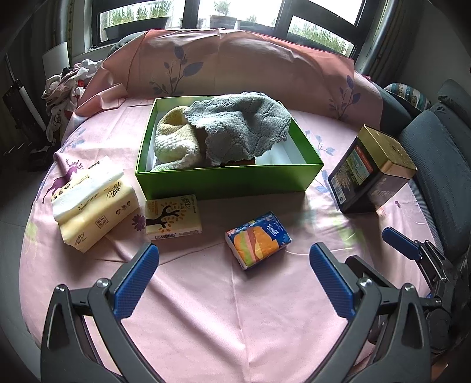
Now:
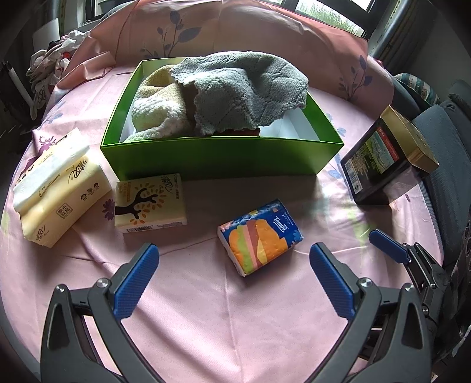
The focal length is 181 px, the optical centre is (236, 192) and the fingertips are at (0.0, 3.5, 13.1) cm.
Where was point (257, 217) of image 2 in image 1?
[254, 225]
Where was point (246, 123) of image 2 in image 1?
[243, 155]
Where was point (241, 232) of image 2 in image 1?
[242, 236]
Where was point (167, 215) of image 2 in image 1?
[187, 225]
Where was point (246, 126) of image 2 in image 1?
[244, 158]
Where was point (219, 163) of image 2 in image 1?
[225, 186]
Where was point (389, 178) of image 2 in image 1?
[367, 188]
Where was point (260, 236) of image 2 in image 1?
[257, 239]
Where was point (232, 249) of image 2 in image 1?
[237, 248]
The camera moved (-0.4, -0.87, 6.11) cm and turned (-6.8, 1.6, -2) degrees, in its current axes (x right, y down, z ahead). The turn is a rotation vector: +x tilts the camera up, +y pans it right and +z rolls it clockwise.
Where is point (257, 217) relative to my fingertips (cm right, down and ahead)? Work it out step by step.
Same point in image 1: (254, 225)
Lens distortion: small
With the camera's turn undone = (254, 225) rotated by (6.8, -1.6, 2) degrees = (248, 204)
Shift in y = 204 - 217 = -13 px
Pixels from centre = 204 - 192 = 12 px
Depth = (focal length * move down - pixels from centre * move ahead) / shift = (181 * (-0.87) - 12 * 6.11) / (-13) = (-157.47 - 73.32) / (-13) = -230.79 / (-13) = 17.8 cm
Right of the camera = (x - centre x) * depth / focal length = (257 - 236) * 17.8 / 181 = 2.1 cm
Down from the camera = (y - centre y) * depth / focal length = (217 - 192) * 17.8 / 181 = 2.5 cm
Offset = (right, down, depth) - fingertips = (2.1, 2.5, 17.8) - (0.0, 3.5, 13.1) = (2.1, -1.0, 4.7) cm
Between the fingers? no
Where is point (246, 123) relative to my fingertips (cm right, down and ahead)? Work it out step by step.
Same point in image 1: (243, 155)
Lens distortion: small
With the camera's turn undone = (243, 155) rotated by (6.8, -1.6, 2) degrees = (240, 132)
Shift in y = 132 - 123 = 9 px, too small to triangulate
Estimated depth: about 16.5 cm
Right of the camera: about 1.0 cm
Down from the camera: about -6.7 cm
Offset = (right, down, depth) - fingertips = (1.0, -6.7, 16.5) - (0.0, 3.5, 13.1) = (1.0, -10.2, 3.4) cm
Between the fingers? no
